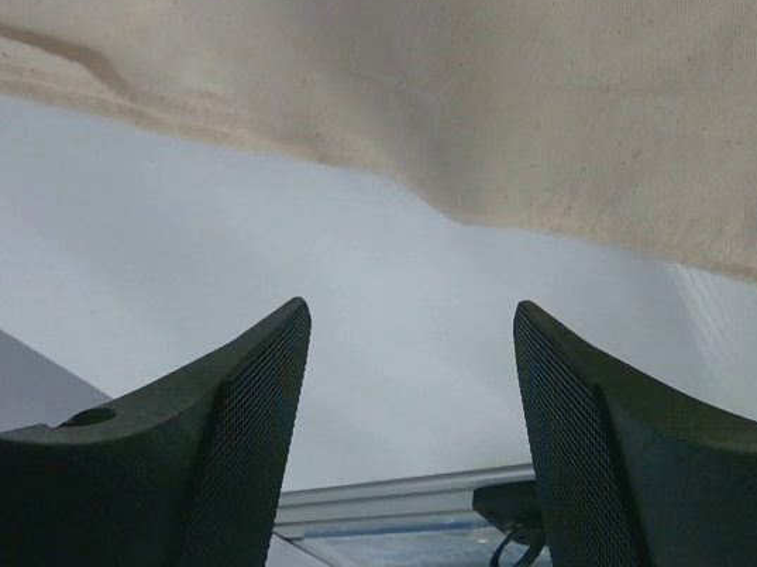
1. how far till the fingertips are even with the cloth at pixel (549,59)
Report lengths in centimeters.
4.5 cm
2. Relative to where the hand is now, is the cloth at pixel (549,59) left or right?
right
